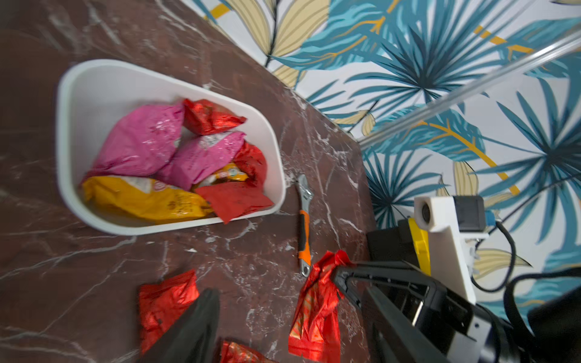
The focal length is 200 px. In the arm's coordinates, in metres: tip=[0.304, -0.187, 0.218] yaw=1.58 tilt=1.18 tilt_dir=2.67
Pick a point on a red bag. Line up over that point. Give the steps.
Red bag: pixel (313, 337)
Where the gripper would land: (152, 295)
Gap right in the image: about 0.105 m
Gap up in the image: about -0.031 m
Image right, in the arm's axes = (cos(yaw), sin(yaw)) = (cos(1.58), sin(1.58)) = (-0.009, 1.000)
Image up, in the arm's axes = (-sin(yaw), cos(yaw)) = (-1.000, -0.009)
Move = gap right * image right + gap up * image up = 0.105 * (-0.009, 1.000) + (-0.031) * (-1.000, -0.009) = (0.030, 0.105) m
Target = tip + move = (0.304, -0.187) + (0.030, 0.105) = (0.334, -0.082) m
Distance to move = sqrt(0.030^2 + 0.105^2) = 0.109 m
Already lined up (within 0.02 m)? 0.109 >= 0.02, so no
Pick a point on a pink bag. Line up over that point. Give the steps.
Pink bag: pixel (142, 141)
Where the gripper would land: (152, 295)
Gap right in the image: about -0.056 m
Gap up in the image: about 0.140 m
Image right, in the arm's axes = (cos(yaw), sin(yaw)) = (cos(1.58), sin(1.58)) = (-0.009, 1.000)
Image up, in the arm's axes = (-sin(yaw), cos(yaw)) = (-1.000, -0.009)
Move = gap right * image right + gap up * image up = -0.056 * (-0.009, 1.000) + 0.140 * (-1.000, -0.009) = (-0.139, -0.057) m
Target = tip + move = (0.304, -0.187) + (-0.139, -0.057) = (0.165, -0.244) m
Distance to move = sqrt((-0.139)^2 + (-0.057)^2) = 0.150 m
Already lined up (within 0.02 m)? 0.150 >= 0.02, so no
